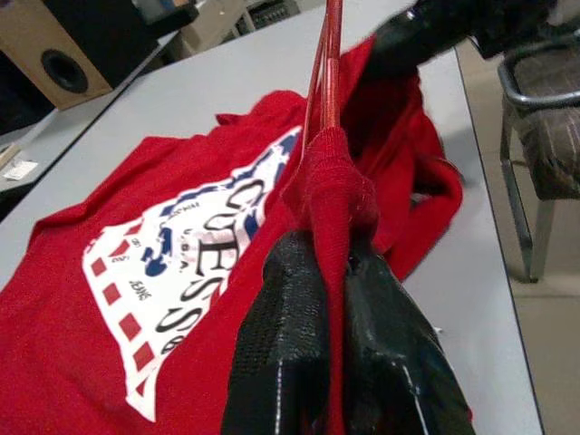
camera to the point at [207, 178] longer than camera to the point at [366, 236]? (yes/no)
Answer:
Yes.
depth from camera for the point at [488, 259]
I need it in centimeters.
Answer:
22.0 cm.
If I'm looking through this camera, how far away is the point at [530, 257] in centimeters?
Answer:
87.1 cm.
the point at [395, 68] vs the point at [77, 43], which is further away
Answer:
The point at [77, 43].
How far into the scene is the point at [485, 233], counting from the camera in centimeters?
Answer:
23.2 cm.
